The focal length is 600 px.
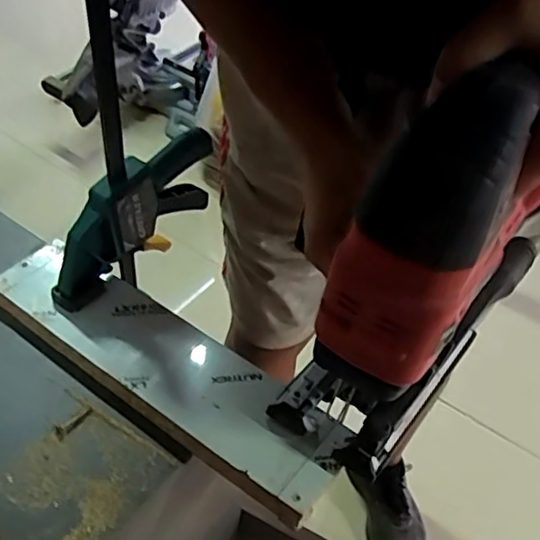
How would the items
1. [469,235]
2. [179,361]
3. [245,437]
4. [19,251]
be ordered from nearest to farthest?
[469,235], [245,437], [179,361], [19,251]

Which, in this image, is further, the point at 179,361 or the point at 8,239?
the point at 8,239

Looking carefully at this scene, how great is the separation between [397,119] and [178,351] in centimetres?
27.2

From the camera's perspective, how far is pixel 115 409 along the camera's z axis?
406 millimetres

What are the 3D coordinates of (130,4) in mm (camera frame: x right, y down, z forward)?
(-430, -789, 1914)

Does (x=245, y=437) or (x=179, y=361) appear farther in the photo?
(x=179, y=361)

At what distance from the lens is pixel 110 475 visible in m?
0.367

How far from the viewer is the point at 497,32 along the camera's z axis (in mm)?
303

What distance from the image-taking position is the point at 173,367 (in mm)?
417

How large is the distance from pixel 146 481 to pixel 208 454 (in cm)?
4.4

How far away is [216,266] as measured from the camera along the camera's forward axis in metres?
1.266

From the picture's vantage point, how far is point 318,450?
0.377 metres

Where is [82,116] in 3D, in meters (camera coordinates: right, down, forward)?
(-0.563, -0.449, 1.822)

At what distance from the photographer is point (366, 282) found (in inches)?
12.17

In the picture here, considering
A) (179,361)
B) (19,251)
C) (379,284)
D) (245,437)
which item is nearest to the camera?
(379,284)

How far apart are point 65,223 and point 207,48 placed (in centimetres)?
73.2

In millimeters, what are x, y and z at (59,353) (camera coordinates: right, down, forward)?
(-159, 63, 434)

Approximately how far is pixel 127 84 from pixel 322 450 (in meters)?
1.898

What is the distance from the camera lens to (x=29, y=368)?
0.430m

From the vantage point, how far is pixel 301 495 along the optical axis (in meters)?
0.352

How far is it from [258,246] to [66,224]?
1.341 metres

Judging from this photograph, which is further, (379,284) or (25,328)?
(25,328)

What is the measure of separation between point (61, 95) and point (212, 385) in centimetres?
157.4
